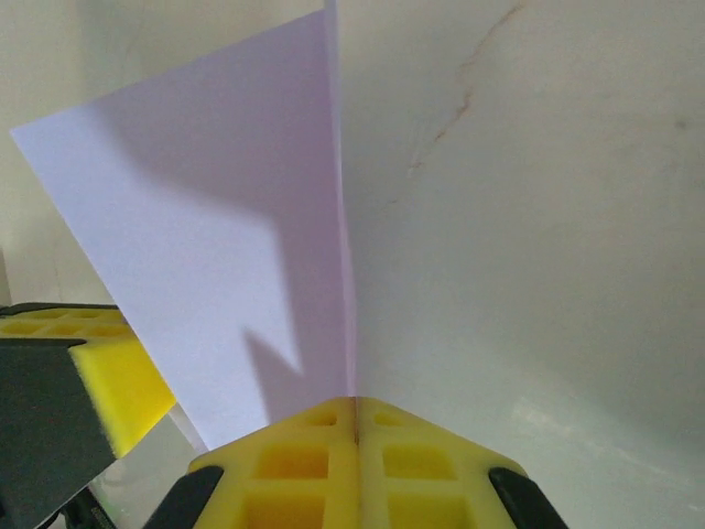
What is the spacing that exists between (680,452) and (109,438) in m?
0.139

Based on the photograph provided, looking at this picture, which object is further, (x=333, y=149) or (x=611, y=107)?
(x=333, y=149)

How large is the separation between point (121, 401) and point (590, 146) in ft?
0.446

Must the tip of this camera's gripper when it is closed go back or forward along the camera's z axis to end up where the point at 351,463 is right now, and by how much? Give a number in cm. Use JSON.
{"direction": "back", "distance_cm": 2.9}

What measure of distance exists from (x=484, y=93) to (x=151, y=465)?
31.0cm

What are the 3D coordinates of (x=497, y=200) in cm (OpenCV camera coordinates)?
(3.5, -1.5, 10.2)

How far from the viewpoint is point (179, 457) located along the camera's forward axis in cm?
25.7

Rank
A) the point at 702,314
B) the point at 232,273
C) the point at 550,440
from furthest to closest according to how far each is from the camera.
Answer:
the point at 232,273, the point at 550,440, the point at 702,314

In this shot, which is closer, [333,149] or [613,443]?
[613,443]

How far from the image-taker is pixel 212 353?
13.4 centimetres

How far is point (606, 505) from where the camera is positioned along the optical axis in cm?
9.7

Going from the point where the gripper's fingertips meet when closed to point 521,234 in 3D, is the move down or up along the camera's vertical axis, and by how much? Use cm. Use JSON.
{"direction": "up", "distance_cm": 4.1}

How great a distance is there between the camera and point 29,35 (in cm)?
29.7

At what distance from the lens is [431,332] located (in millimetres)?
121

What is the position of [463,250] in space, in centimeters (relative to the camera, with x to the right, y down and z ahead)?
(2.9, -0.4, 11.0)

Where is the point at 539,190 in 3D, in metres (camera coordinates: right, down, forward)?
(0.042, -0.016, 0.095)

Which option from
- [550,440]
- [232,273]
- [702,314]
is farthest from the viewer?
[232,273]

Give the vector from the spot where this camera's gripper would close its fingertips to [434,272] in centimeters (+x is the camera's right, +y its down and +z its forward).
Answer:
(2.1, -3.1, 2.3)

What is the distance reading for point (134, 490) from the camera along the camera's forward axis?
32.7 cm

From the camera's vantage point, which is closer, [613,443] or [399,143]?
[613,443]

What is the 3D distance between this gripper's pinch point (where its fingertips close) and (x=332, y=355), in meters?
0.044

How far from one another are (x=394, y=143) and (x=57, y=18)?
0.262m

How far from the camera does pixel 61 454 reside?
0.388ft

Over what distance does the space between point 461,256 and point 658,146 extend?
4.7 cm

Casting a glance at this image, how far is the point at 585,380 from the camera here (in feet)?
0.314

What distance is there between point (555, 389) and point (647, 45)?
73 millimetres

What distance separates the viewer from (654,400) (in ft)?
0.287
